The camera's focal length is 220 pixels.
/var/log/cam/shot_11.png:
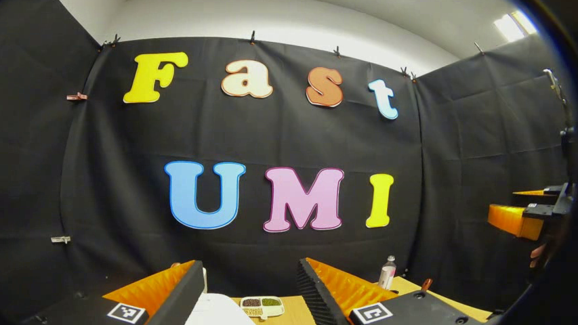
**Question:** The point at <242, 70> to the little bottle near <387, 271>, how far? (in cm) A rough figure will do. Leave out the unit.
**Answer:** 121

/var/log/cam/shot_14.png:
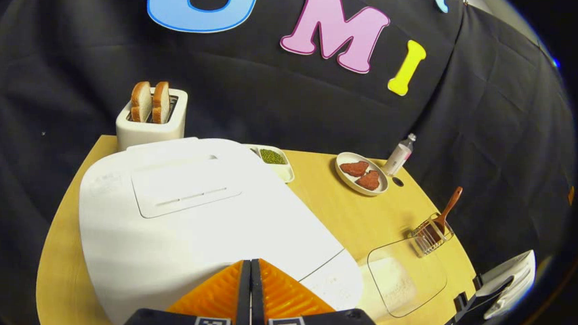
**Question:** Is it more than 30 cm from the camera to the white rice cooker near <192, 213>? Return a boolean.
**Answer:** False

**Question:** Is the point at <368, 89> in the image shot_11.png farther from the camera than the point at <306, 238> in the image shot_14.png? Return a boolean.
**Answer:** True

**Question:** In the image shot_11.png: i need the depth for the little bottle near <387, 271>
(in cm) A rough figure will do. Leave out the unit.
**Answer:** 73

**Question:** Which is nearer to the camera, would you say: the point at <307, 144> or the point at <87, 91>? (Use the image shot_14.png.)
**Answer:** point at <87, 91>

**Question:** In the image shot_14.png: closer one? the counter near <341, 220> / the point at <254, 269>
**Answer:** point at <254, 269>

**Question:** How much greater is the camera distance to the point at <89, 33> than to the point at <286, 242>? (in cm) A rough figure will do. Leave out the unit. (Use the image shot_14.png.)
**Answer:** 9

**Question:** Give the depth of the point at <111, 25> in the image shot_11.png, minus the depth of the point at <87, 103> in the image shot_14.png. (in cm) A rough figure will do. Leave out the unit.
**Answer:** 40

